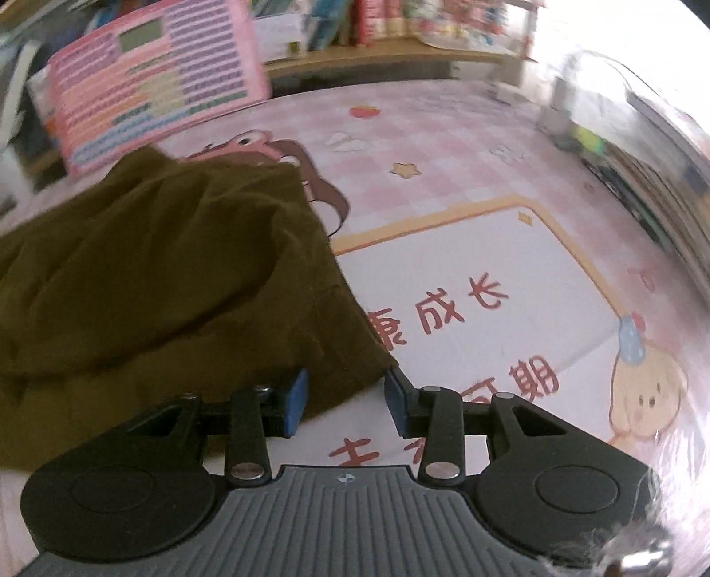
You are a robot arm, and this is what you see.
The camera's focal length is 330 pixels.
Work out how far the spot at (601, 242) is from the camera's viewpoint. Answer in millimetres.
222

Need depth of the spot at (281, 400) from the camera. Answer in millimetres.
94

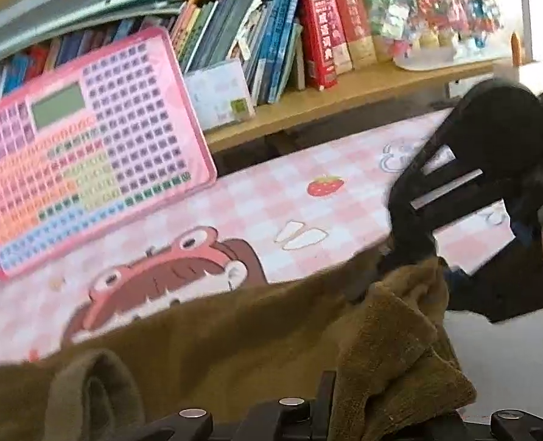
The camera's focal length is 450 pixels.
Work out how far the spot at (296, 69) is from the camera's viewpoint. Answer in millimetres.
616

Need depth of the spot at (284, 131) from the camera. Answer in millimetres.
613

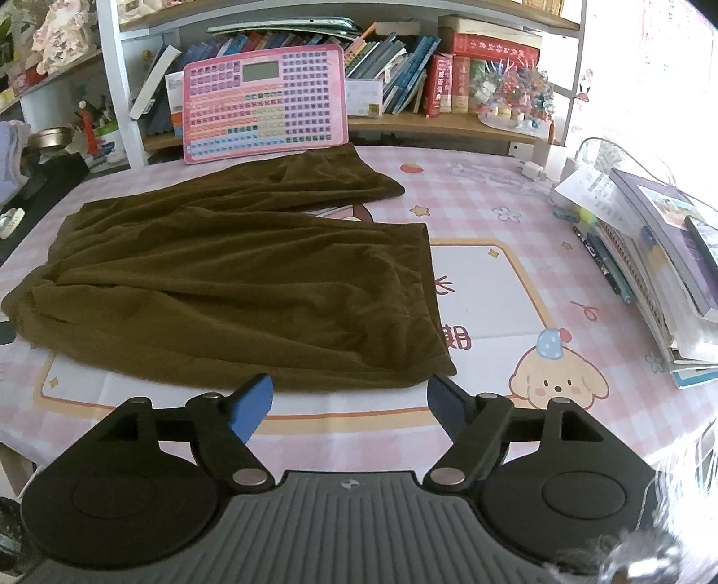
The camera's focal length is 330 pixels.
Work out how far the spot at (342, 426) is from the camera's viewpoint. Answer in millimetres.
216

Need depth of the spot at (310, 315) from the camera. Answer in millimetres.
273

